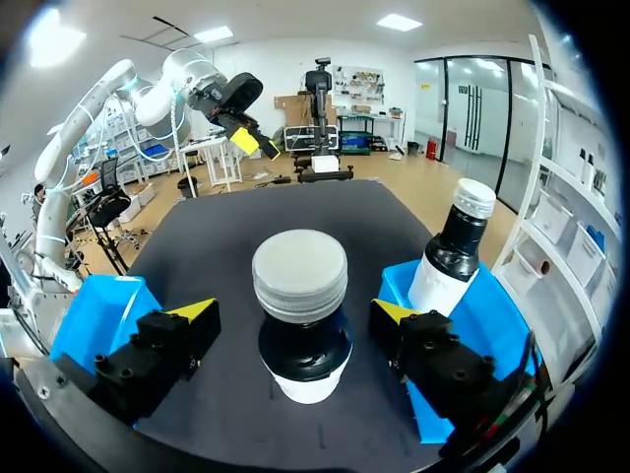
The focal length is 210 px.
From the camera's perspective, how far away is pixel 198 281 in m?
0.327

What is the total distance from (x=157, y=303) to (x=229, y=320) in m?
0.127

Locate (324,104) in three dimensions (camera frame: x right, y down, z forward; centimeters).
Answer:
(23.5, -143.0, 205.8)

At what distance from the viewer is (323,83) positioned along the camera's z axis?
74.53 inches

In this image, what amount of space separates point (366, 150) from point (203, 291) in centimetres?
389.0

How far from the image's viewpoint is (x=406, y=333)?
0.068 metres

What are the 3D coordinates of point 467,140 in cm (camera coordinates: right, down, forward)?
(284.0, -156.8, 253.2)

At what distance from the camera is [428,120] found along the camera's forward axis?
3.345m

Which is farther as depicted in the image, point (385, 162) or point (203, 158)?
point (203, 158)

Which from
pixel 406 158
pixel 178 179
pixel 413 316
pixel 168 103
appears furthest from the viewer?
pixel 406 158

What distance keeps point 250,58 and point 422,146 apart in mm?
4006

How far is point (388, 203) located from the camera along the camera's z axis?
0.524 metres

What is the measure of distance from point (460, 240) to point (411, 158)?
403.3 cm

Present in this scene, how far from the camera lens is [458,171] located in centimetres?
288.2

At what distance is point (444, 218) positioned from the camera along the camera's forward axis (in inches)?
70.38

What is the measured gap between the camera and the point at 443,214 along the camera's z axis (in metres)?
1.843

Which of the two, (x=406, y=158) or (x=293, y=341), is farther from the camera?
(x=406, y=158)

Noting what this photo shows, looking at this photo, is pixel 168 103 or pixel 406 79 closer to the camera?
pixel 168 103

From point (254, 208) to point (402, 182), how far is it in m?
2.499

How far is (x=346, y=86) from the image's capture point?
3.381 metres

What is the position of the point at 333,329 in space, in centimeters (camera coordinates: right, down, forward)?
(1.5, 5.0, 9.7)

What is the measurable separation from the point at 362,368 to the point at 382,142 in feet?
14.457

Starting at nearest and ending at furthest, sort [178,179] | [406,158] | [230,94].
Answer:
[230,94], [178,179], [406,158]
